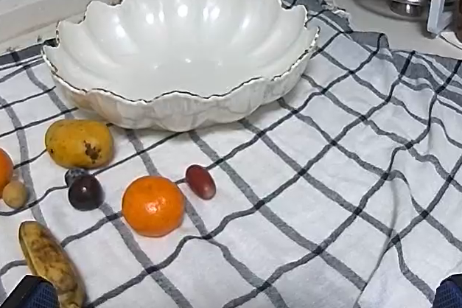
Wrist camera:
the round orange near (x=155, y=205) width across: 0.045 m.
